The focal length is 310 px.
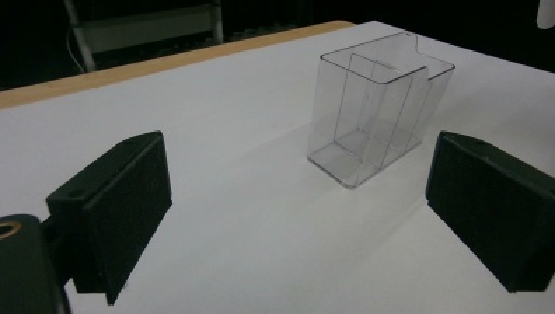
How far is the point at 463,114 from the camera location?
0.39 meters

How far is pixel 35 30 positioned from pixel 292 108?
165.0 cm

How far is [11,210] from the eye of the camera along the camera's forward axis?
234 millimetres

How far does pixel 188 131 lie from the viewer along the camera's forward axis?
333 mm

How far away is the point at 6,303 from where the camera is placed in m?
0.04

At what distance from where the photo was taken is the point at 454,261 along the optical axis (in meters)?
0.22

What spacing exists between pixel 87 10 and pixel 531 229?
1.92 meters

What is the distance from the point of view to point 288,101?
1.297ft

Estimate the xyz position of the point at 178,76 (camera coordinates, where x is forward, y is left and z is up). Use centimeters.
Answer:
(43.7, 14.2, 11.6)

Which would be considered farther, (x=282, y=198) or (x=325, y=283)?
(x=282, y=198)

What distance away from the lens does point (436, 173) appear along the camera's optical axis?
9.6 cm

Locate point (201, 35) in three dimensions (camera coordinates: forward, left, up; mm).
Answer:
(2099, 527, 835)

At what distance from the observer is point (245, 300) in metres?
0.19

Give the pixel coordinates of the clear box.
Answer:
(376, 107)

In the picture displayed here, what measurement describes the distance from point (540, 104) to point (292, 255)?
433 mm

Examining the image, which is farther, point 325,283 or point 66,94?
point 66,94

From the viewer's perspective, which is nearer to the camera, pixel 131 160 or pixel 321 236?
pixel 131 160

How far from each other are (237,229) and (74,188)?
177 millimetres
